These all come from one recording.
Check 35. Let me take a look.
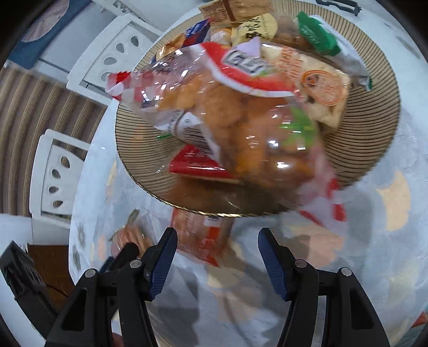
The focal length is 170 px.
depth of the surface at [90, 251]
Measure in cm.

27.4 cm.

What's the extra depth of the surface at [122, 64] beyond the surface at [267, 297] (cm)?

26.3 cm.

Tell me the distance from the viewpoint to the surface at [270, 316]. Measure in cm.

11.5 cm.

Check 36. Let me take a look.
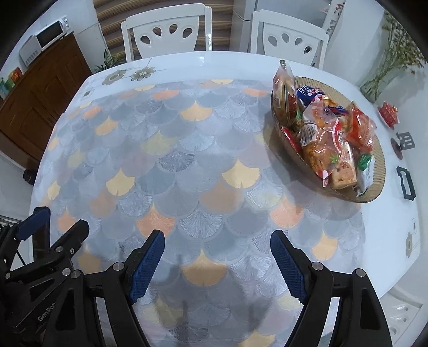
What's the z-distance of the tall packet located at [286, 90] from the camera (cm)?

17.6 cm.

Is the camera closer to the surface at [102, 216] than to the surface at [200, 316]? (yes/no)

No.

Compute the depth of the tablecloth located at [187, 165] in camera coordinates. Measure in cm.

24.2 cm.

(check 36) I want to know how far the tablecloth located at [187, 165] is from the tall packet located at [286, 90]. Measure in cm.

17.9 cm.

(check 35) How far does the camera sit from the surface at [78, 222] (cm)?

33.2 cm.

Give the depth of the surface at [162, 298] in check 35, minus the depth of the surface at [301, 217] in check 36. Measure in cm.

-5.2 cm.

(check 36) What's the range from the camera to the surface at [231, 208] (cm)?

22.2 cm.

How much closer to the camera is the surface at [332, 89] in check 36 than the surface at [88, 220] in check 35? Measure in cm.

5.3 cm.

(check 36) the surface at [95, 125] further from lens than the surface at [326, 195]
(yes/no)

Yes.

